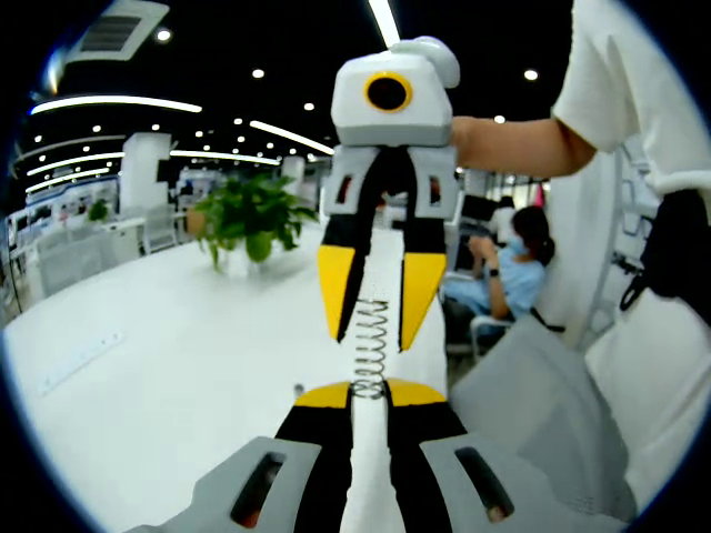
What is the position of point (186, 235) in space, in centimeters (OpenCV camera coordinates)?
(-306.9, -62.4, 321.7)

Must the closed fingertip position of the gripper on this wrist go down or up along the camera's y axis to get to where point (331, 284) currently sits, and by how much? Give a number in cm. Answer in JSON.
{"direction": "up", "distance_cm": 5.2}

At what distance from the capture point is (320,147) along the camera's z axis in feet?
17.336

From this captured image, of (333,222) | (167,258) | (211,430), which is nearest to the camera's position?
(333,222)

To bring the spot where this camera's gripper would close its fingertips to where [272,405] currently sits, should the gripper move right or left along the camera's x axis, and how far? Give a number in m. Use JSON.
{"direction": "left", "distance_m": 0.120}

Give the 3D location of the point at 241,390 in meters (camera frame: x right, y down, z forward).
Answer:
(-0.168, 0.164, 0.265)

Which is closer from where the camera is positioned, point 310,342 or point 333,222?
point 333,222

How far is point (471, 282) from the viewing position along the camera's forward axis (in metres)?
1.090

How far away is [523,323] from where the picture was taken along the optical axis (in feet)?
0.777

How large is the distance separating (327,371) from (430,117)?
0.340 meters

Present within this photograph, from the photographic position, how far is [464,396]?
0.881 feet

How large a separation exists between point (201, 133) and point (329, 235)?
650.6 cm

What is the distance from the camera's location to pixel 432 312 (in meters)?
0.542

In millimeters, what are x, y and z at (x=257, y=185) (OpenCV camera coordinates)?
(-283, -230, 556)

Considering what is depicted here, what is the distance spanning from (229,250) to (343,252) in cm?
61.1

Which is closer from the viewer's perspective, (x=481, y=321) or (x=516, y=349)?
(x=516, y=349)

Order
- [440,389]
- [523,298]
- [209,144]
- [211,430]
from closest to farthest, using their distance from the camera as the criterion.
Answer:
[211,430] < [440,389] < [523,298] < [209,144]

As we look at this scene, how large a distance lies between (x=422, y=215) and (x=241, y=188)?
23.62 inches

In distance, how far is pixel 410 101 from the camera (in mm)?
109

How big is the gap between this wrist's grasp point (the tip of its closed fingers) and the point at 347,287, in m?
0.052

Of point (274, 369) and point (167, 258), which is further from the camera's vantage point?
point (167, 258)

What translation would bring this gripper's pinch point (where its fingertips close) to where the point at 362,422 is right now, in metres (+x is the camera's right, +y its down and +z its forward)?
(-0.004, 0.127, 0.132)

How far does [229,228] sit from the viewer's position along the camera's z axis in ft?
1.764

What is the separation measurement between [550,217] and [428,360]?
2652 mm

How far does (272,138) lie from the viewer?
5.042 m

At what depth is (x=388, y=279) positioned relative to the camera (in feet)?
2.410

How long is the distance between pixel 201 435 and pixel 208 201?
2.139 ft
